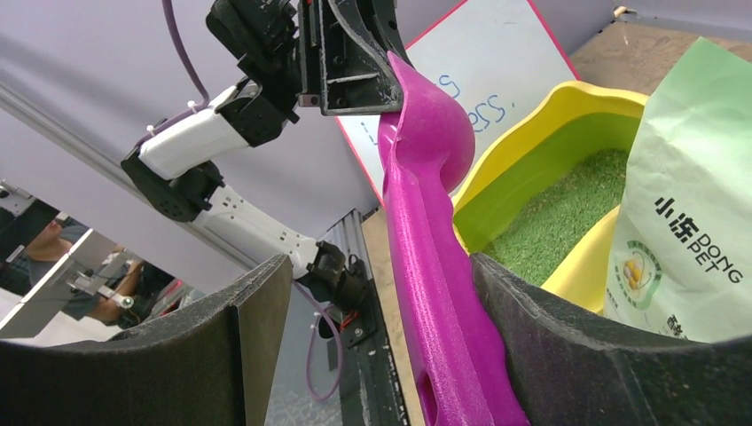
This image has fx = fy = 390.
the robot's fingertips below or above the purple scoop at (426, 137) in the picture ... below
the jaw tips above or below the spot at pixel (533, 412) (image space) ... above
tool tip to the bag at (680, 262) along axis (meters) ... 0.043
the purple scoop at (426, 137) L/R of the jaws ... right
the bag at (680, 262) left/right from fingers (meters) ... 0.183 to the right
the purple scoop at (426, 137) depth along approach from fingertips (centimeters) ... 5.0
